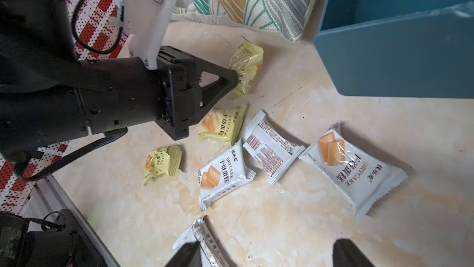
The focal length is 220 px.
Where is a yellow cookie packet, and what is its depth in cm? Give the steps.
Location: (163, 159)
Opposite edges: (144, 169), (181, 157)
Apparent size = sqrt((181 - 144)**2 + (169 - 157)**2) = 39 px
Physical size ~ 6.0 cm
Depth = focal length * physical size / apparent size = 220 * 6.0 / 39 = 33.8 cm
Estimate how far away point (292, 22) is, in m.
0.213
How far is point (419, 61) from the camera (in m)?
0.120
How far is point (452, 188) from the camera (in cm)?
18.2
